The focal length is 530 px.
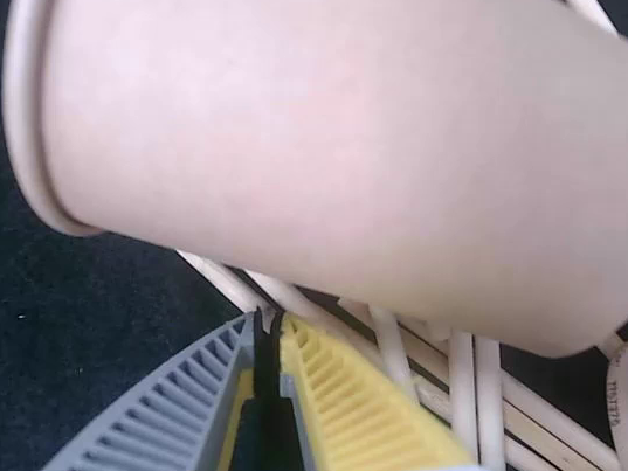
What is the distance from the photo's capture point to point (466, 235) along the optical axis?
0.086 m

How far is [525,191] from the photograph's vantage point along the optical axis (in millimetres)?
84

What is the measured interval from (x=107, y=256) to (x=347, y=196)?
93 mm

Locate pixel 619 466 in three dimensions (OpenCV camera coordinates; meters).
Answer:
(0.081, 0.061, 0.141)

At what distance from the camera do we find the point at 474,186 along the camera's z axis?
0.083 metres

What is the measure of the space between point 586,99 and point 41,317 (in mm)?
144

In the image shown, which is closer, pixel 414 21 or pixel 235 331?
pixel 414 21

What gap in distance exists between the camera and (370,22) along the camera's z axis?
0.263 feet

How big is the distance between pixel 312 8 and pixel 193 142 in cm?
2.7

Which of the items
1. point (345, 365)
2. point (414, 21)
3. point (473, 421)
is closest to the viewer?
point (414, 21)

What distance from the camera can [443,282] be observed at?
0.091m

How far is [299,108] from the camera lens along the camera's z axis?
80 mm

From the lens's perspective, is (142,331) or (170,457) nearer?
(170,457)

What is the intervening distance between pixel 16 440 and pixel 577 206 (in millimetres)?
154

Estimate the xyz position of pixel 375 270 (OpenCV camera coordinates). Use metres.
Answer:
(0.011, 0.006, 0.091)

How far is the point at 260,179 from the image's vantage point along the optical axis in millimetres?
84

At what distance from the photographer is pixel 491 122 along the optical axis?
8.2cm

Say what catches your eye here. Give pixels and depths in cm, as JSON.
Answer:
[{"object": "cup", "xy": [351, 140], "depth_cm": 8.1}]
